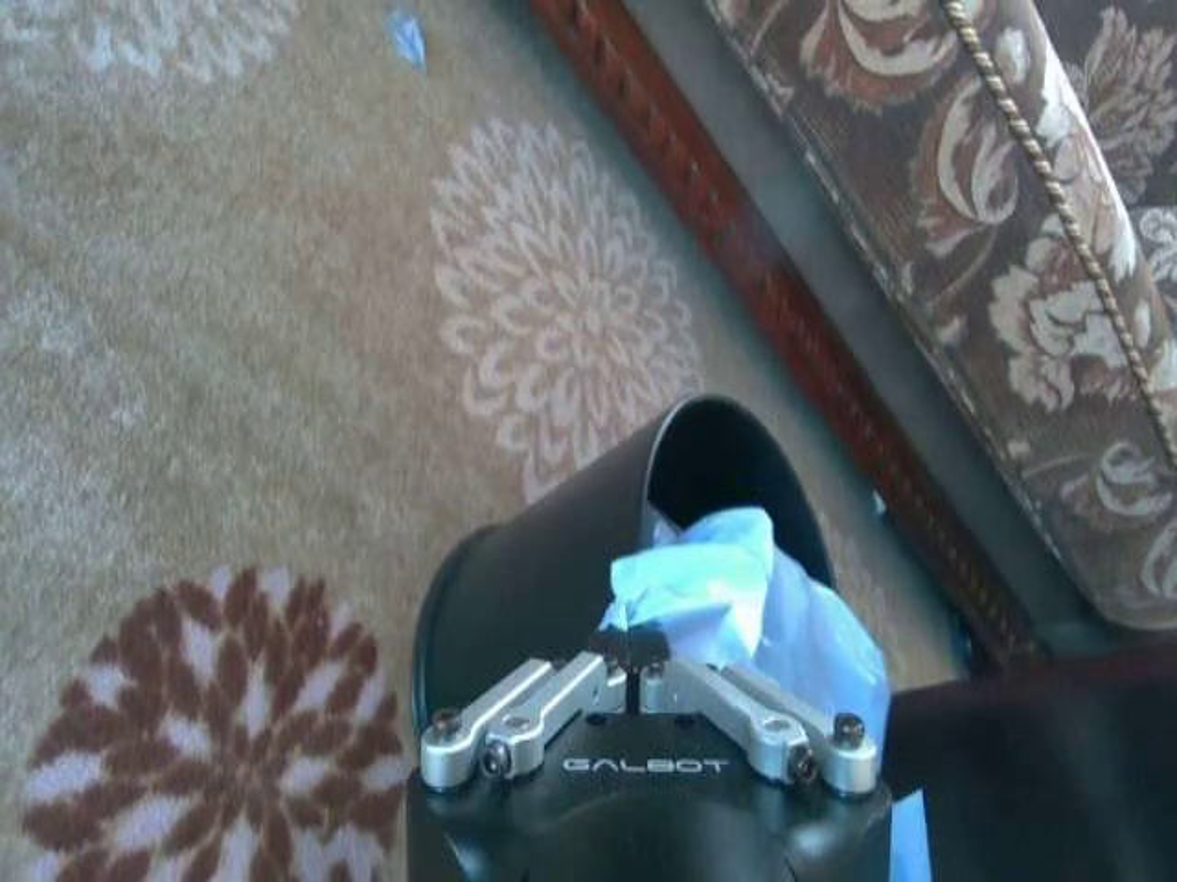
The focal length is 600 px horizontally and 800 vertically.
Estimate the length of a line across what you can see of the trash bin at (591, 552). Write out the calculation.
Physical size ~ 31.1 cm
Opposite edges: (422, 612), (797, 480)
Apparent size = sqrt((797 - 422)**2 + (612 - 480)**2) = 398 px
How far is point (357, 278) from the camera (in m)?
0.541
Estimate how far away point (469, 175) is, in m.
0.667
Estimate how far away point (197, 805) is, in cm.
36.8
